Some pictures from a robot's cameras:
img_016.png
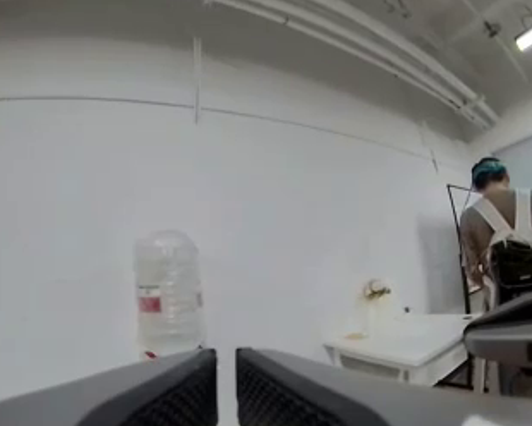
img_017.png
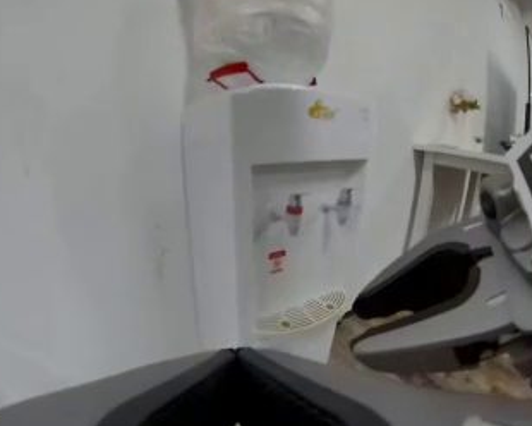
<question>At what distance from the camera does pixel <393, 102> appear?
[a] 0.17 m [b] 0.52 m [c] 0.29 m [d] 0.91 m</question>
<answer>[d]</answer>
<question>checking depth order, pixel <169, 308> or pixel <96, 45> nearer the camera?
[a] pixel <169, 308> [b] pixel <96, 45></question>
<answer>[b]</answer>
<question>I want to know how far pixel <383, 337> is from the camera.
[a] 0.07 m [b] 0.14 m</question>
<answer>[b]</answer>
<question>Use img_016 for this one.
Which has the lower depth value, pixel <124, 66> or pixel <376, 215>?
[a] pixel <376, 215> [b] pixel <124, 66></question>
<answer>[b]</answer>
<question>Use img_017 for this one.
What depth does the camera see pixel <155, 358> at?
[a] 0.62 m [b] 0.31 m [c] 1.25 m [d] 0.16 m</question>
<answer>[a]</answer>
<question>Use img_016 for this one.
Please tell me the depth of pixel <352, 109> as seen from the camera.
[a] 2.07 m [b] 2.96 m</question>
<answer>[a]</answer>
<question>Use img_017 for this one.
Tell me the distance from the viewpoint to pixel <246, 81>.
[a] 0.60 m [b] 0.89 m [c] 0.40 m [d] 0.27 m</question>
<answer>[c]</answer>
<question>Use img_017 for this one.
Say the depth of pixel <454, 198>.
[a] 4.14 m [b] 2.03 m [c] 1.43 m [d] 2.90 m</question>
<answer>[c]</answer>
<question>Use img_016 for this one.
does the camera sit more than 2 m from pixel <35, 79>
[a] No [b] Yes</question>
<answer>[a]</answer>
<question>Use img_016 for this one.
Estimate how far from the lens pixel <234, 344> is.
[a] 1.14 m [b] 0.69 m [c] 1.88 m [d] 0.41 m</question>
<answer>[a]</answer>
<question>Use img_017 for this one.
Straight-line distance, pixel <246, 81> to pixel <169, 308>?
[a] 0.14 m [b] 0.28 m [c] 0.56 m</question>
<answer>[c]</answer>
